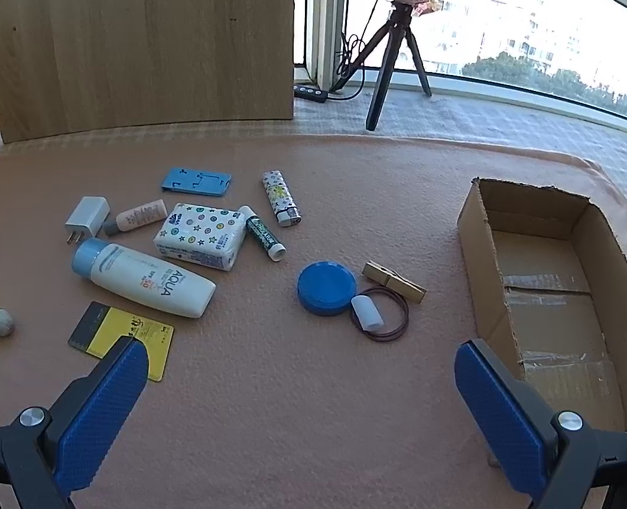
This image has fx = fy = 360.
(1) Give the depth of the point at column 555, row 115 relative to the camera. Use meters.
Solution: ~0.617 m
(2) How far do you reckon the point at column 111, row 184 is from the point at column 467, row 153? Use meters.
Solution: ~0.480 m
(3) How far off is the point at column 93, row 465 from the point at column 55, row 266? Use meters.
Solution: ~0.333 m
(4) i need the depth for the point at column 429, row 415
Use meters.
Solution: ~0.247 m
(5) Is the point at column 467, row 153 nearer than 0.35 m to the camera or not?
Solution: no
(6) 0.1 m: is the point at column 55, row 266 farther than that from the camera?
Solution: yes
